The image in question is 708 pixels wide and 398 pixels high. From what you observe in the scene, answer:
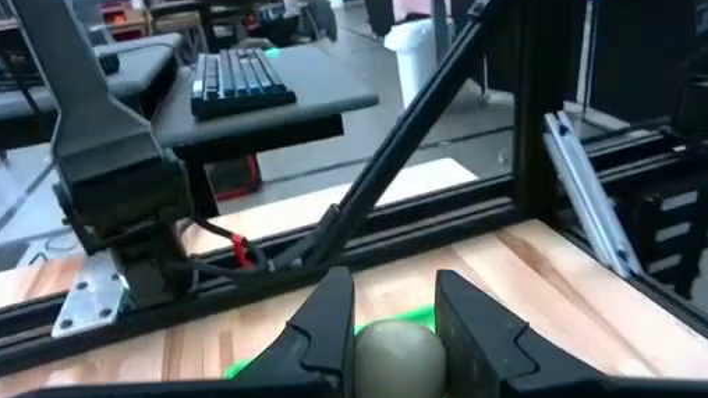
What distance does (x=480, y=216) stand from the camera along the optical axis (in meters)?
0.434

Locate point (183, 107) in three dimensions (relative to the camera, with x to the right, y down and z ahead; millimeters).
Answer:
(-273, -146, 725)

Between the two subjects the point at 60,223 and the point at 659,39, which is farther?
the point at 60,223

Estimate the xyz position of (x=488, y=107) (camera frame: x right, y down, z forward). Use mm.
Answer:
(943, -639, 3184)

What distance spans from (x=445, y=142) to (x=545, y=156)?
2359mm

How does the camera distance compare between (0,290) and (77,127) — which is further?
(0,290)

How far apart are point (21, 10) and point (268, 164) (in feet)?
7.644

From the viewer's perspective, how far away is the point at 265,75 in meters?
0.776

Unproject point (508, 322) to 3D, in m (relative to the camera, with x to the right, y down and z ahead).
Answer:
(0.027, 0.021, 0.077)

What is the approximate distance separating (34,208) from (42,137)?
257.0 centimetres

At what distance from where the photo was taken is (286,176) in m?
2.454

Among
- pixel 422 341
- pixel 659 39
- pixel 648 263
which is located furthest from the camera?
pixel 659 39

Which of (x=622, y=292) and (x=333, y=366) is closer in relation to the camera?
(x=333, y=366)

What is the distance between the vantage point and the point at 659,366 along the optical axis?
0.278m

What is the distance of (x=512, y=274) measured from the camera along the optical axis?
37.6 centimetres

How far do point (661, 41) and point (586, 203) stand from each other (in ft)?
7.094

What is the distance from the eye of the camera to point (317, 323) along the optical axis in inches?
2.99

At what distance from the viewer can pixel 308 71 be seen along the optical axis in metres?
0.857

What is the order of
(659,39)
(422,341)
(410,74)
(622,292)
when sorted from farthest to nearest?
(410,74)
(659,39)
(622,292)
(422,341)

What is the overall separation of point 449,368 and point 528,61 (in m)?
0.343

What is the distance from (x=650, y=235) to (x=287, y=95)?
1.654 feet

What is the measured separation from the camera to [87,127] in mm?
318

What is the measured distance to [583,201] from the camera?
1.267 feet
